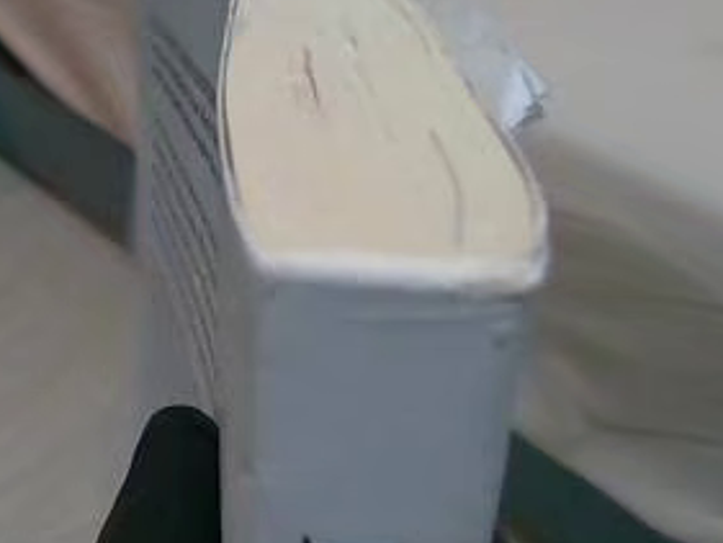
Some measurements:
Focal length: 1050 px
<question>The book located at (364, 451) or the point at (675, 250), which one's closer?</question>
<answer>the book located at (364, 451)</answer>
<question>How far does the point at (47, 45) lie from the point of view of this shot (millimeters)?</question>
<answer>about 924 mm</answer>
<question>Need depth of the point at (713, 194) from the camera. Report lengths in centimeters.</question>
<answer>about 58.2 cm</answer>
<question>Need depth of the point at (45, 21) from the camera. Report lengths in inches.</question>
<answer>about 35.8 in</answer>
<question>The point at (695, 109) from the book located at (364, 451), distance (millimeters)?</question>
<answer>about 593 mm</answer>
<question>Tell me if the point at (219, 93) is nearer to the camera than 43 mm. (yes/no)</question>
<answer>no</answer>
